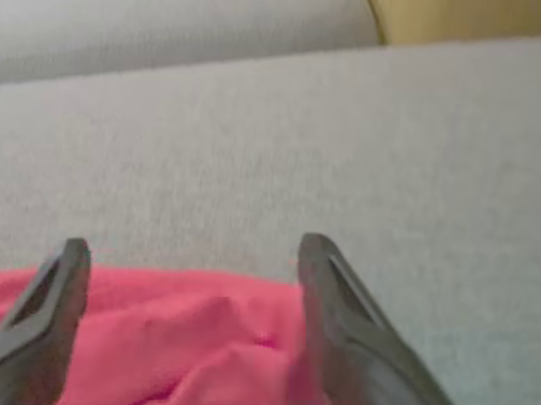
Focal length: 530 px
Who's closer to the camera, point (467, 199) or point (148, 101)?
=> point (467, 199)
Which one is more distant from the lens: point (457, 183) or point (256, 351)?
=> point (457, 183)
Point (315, 84) and point (361, 144): which is further from the camera?
=> point (315, 84)
Tell me the distance from the viewpoint to point (539, 136). Answer in cm. Leave out the unit.
=> 26.2
